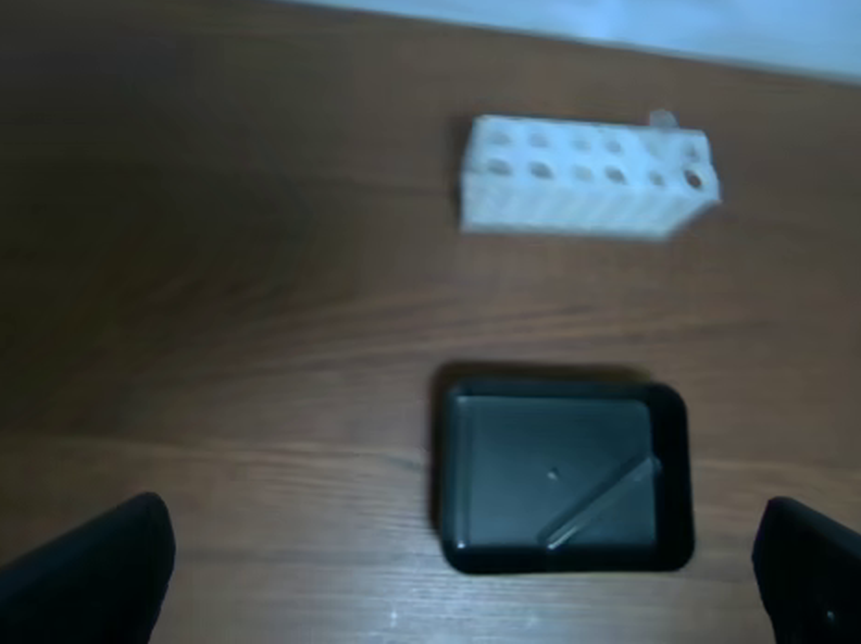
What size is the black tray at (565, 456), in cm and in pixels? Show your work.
True size ≈ 19.0 cm
Edge pixels: (439, 475), (687, 475)
Apparent size = 687 - 439 = 248 px
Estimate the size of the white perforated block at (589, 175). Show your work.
True size ≈ 19.2 cm
Edge pixels: (461, 175), (715, 175)
Apparent size = 715 - 461 = 254 px
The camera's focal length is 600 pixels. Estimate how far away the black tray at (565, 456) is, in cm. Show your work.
Distance from the camera = focal length * true size / apparent size = 600 * 19.0 / 248 = 46.0 cm
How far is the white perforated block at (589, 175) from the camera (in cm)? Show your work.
Distance from the camera = focal length * true size / apparent size = 600 * 19.2 / 254 = 45.4 cm
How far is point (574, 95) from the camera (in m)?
0.56
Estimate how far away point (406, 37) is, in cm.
54.0
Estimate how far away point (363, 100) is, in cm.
51.8
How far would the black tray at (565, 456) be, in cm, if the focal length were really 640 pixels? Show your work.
Distance from the camera = focal length * true size / apparent size = 640 * 19.0 / 248 = 49.0 cm
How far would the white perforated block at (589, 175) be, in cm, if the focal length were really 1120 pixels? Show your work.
Distance from the camera = focal length * true size / apparent size = 1120 * 19.2 / 254 = 84.7 cm
